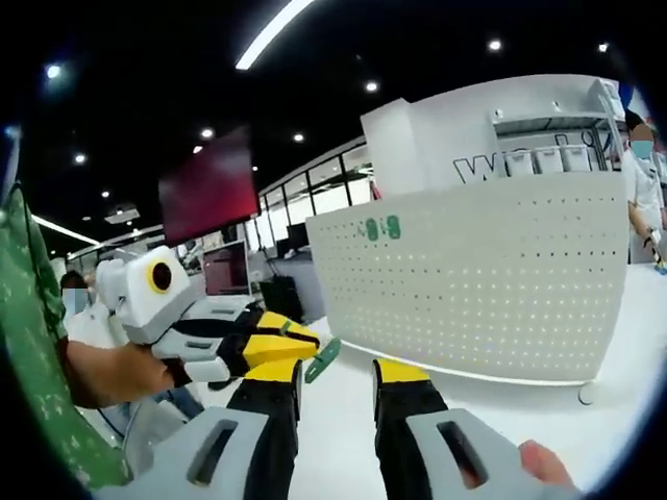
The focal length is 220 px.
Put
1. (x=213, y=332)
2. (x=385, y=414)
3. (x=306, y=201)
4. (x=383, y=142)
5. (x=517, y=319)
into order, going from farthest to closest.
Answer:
(x=306, y=201), (x=383, y=142), (x=517, y=319), (x=213, y=332), (x=385, y=414)

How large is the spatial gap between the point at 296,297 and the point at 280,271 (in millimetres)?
456

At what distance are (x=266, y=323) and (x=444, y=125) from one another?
300.2cm

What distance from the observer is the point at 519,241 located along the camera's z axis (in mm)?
243

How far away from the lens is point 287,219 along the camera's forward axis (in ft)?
17.480

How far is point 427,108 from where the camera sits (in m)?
2.234

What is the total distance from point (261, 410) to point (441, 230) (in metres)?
0.353

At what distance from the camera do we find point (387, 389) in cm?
8.3

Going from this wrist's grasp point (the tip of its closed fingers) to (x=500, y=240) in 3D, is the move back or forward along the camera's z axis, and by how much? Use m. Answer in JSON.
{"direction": "forward", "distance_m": 0.139}

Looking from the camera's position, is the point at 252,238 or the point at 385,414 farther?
the point at 252,238

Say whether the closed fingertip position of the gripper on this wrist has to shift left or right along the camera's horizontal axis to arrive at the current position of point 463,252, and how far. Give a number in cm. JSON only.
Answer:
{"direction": "right", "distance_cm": 19.4}

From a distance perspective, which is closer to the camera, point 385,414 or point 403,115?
point 385,414

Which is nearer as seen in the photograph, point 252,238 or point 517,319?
point 517,319

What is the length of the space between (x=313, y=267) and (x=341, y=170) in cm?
253.9

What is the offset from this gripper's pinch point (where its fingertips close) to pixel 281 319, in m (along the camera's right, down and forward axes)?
(-0.053, -0.009, 0.031)

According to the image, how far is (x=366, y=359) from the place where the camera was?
51.0 centimetres

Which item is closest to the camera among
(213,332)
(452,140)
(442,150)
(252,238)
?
(213,332)

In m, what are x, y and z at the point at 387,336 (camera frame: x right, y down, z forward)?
(0.117, 0.185, 0.483)

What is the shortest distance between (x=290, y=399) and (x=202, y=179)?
0.889m

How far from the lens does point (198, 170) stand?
27.75 inches

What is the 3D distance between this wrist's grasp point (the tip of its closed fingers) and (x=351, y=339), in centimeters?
48.4

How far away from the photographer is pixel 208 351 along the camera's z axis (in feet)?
0.403

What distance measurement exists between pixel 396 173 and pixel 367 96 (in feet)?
4.653

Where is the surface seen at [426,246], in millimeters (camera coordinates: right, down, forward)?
(157, -20, 363)

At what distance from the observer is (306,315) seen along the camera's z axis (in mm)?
2716

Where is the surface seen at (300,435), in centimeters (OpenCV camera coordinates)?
(-6.5, 32.1, 29.7)

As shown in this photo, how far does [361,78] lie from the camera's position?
2282mm
